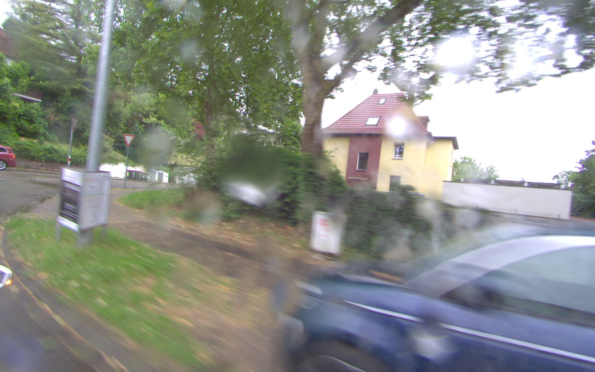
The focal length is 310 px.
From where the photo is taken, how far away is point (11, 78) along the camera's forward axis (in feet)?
91.8

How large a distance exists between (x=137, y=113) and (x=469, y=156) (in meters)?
57.7

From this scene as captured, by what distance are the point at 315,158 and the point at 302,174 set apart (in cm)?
55

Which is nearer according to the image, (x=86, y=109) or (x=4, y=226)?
(x=4, y=226)

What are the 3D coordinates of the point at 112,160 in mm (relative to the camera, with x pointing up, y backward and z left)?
(3539, -33517, 20360)

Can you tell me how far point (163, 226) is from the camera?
820 cm

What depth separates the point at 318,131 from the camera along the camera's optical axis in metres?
8.36

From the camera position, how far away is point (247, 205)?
10.5m

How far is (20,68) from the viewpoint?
2793 centimetres

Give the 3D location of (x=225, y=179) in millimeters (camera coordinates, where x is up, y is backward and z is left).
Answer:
(517, -10751, 2585)

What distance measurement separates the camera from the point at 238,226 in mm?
9213

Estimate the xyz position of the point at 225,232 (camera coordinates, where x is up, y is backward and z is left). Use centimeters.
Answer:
(-103, -858, 205)

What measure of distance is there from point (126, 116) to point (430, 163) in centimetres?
4157

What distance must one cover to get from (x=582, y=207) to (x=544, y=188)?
1906 centimetres

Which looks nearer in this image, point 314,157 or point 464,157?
point 314,157

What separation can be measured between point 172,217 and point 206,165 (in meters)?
2.62

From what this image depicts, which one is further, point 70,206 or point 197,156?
point 197,156

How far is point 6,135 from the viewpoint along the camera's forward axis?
25919 mm

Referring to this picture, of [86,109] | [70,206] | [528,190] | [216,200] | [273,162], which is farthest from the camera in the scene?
[86,109]

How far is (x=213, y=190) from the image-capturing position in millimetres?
10815

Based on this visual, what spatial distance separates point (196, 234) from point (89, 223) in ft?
10.1

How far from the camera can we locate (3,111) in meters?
26.7

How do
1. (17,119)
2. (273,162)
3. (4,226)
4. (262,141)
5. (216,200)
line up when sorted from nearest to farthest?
(4,226)
(273,162)
(216,200)
(262,141)
(17,119)
